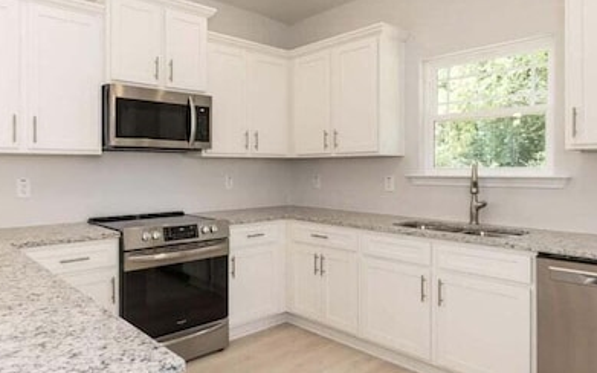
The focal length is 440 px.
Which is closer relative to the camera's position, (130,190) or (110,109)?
(110,109)

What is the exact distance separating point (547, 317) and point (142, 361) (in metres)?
2.14

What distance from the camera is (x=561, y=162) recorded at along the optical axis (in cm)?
284

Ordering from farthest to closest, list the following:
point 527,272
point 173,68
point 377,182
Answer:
point 377,182 → point 173,68 → point 527,272

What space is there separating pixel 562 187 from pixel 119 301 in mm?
2827

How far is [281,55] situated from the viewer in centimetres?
398

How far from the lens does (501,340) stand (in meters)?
2.56

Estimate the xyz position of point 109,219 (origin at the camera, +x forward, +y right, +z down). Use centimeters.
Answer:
(316, -140, 23)

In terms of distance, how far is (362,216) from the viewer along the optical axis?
3.61m

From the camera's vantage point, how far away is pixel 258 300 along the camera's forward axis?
3.52 metres

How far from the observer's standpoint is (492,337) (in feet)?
8.51

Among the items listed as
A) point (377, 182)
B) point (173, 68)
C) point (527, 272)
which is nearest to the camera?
point (527, 272)

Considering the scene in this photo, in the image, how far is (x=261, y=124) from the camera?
152 inches

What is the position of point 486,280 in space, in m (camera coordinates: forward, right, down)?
(2.58, 1.04, 0.51)

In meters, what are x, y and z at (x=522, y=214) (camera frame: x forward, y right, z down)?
(3.00, 1.46, 0.17)

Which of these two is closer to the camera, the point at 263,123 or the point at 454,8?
the point at 454,8

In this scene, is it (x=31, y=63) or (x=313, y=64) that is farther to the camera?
(x=313, y=64)

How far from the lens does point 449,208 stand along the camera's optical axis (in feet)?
11.0

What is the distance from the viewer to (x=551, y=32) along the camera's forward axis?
2824 millimetres

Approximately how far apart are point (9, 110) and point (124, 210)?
112cm

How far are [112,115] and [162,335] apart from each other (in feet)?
4.84

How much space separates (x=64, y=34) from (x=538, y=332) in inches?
127

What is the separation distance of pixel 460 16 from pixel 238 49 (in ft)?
5.78
